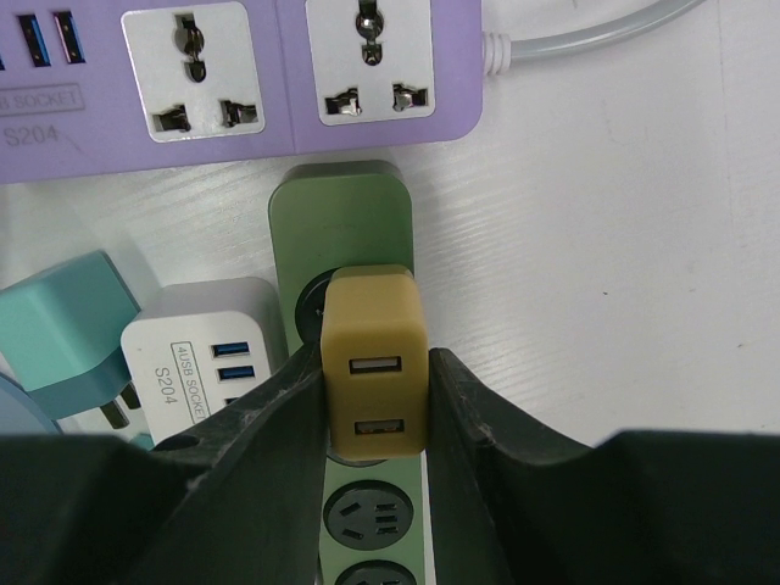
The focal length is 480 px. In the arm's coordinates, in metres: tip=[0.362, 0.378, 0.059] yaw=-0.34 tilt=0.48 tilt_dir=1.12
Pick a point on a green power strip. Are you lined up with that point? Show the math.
Green power strip: pixel (336, 216)
Spot straight below the gripper: (373, 293)
Offset right in the picture ≈ -0.012 m
Offset up in the picture ≈ 0.038 m
Picture right, in the arm's axes = (cos(yaw), sin(yaw)) = (cos(-0.34), sin(-0.34)) = (0.943, -0.333)
Picture up, in the arm's axes = (-sin(yaw), cos(yaw)) = (0.333, 0.943)
Move = offset right * picture right + offset up * picture up = -0.012 * (0.943, -0.333) + 0.038 * (0.333, 0.943) = (0.001, 0.040) m
New position = tip + move = (0.362, 0.378) + (0.001, 0.040) = (0.363, 0.418) m
Length of the move = sqrt(0.001^2 + 0.040^2) = 0.040 m
Lined up (within 0.02 m)? 0.040 >= 0.02, so no
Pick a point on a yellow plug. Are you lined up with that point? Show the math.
Yellow plug: pixel (374, 334)
Spot straight below the gripper: (373, 293)
Offset right in the picture ≈ -0.003 m
Offset up in the picture ≈ 0.019 m (measured in the arm's xy plane; from this camera angle, the point appears below the landing spot)
Picture right, in the arm's axes = (cos(yaw), sin(yaw)) = (cos(-0.34), sin(-0.34)) = (0.943, -0.333)
Picture up, in the arm's axes = (-sin(yaw), cos(yaw)) = (0.333, 0.943)
Move = offset right * picture right + offset up * picture up = -0.003 * (0.943, -0.333) + 0.019 * (0.333, 0.943) = (0.003, 0.019) m
New position = tip + move = (0.362, 0.378) + (0.003, 0.019) = (0.365, 0.397) m
Length of the move = sqrt(0.003^2 + 0.019^2) = 0.019 m
Lined up (within 0.02 m)? 0.019 < 0.02, so yes
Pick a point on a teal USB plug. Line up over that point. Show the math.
Teal USB plug: pixel (66, 316)
Spot straight below the gripper: (373, 293)
Offset right in the picture ≈ -0.099 m
Offset up in the picture ≈ 0.009 m (measured in the arm's xy plane; from this camera angle, the point appears below the landing spot)
Picture right, in the arm's axes = (cos(yaw), sin(yaw)) = (cos(-0.34), sin(-0.34)) = (0.943, -0.333)
Picture up, in the arm's axes = (-sin(yaw), cos(yaw)) = (0.333, 0.943)
Move = offset right * picture right + offset up * picture up = -0.099 * (0.943, -0.333) + 0.009 * (0.333, 0.943) = (-0.090, 0.041) m
New position = tip + move = (0.362, 0.378) + (-0.090, 0.041) = (0.272, 0.419) m
Length of the move = sqrt((-0.090)^2 + 0.041^2) = 0.099 m
Already lined up (within 0.02 m)? 0.099 >= 0.02, so no
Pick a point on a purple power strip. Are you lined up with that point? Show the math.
Purple power strip: pixel (71, 116)
Spot straight below the gripper: (373, 293)
Offset right in the picture ≈ -0.086 m
Offset up in the picture ≈ 0.067 m
Picture right, in the arm's axes = (cos(yaw), sin(yaw)) = (cos(-0.34), sin(-0.34)) = (0.943, -0.333)
Picture up, in the arm's axes = (-sin(yaw), cos(yaw)) = (0.333, 0.943)
Move = offset right * picture right + offset up * picture up = -0.086 * (0.943, -0.333) + 0.067 * (0.333, 0.943) = (-0.059, 0.092) m
New position = tip + move = (0.362, 0.378) + (-0.059, 0.092) = (0.303, 0.470) m
Length of the move = sqrt((-0.059)^2 + 0.092^2) = 0.109 m
Lined up (within 0.02 m)? 0.109 >= 0.02, so no
